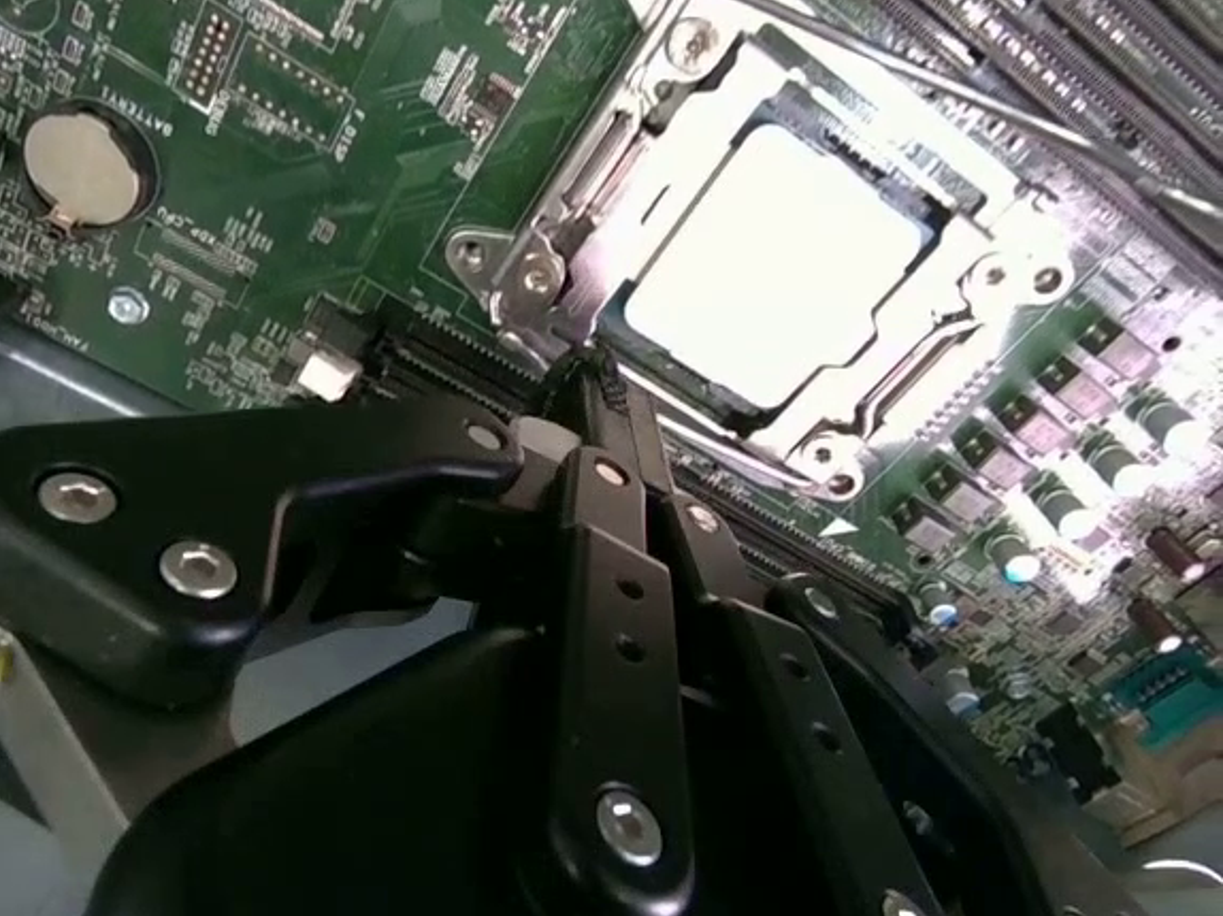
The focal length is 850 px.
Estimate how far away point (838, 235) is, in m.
0.149
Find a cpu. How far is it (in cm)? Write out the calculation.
Position in the image: (776, 254)
Edges: (705, 377), (853, 171)
Apparent size = sqrt((853 - 705)^2 + (377 - 171)^2) = 254 px
Real size: about 4.5 cm
Distance from the camera = focal length * real size / apparent size = 850 * 4.5 / 254 = 15.1 cm
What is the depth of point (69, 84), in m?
0.147
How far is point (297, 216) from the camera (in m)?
0.158
